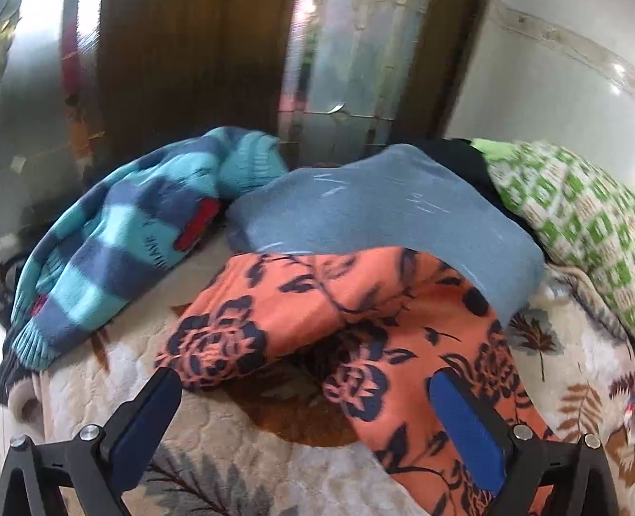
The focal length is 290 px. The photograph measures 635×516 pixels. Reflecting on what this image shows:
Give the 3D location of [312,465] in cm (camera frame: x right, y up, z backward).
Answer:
(-0.2, -13.0, -15.2)

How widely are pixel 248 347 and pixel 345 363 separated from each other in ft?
0.195

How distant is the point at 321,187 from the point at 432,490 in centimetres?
24.9

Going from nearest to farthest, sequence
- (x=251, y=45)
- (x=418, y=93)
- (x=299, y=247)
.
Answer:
1. (x=299, y=247)
2. (x=251, y=45)
3. (x=418, y=93)

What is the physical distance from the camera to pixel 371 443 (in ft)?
0.456

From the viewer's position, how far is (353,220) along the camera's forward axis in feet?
0.804

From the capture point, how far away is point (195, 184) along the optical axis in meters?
0.224

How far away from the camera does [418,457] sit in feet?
0.417

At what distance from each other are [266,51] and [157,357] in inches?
25.38

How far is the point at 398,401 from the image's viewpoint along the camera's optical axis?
143 millimetres

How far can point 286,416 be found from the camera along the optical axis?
17.3 centimetres

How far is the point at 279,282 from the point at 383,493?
6.25 inches

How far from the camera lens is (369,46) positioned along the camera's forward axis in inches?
24.21

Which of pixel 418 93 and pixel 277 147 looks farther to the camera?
pixel 418 93

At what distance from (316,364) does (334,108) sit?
0.723 metres

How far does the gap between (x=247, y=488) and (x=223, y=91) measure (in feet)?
2.287

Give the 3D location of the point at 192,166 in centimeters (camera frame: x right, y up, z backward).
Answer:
(-10.7, 8.2, -23.1)

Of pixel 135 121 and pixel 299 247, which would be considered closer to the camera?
pixel 299 247

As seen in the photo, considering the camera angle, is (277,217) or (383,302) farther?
(277,217)

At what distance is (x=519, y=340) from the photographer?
0.881 feet

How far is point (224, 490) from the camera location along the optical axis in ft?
0.422

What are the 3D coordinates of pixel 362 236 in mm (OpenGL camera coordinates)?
(37, 18, -239)

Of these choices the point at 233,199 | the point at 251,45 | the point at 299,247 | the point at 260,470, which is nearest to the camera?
the point at 260,470
